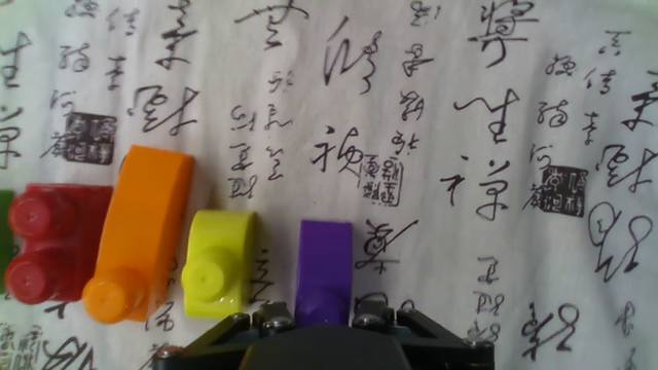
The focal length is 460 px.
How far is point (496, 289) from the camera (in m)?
0.297
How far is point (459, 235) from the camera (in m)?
0.296
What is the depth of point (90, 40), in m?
0.283
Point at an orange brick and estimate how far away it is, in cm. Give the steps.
Location: (124, 294)
Endpoints: (119, 320), (156, 149)
Size in the image = sqrt((156 - 119)^2 + (320 - 149)^2) = 175 px
Physical size: about 9.4 cm
Distance = focal length * physical size / size in the image = 460 * 9.4 / 175 = 24.7 cm
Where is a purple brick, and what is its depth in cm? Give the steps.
Location: (323, 297)
Endpoints: (298, 273), (350, 276)
Size in the image = sqrt((350 - 298)^2 + (276 - 273)^2) = 52 px
Physical size: about 2.9 cm
Distance = focal length * physical size / size in the image = 460 * 2.9 / 52 = 25.7 cm
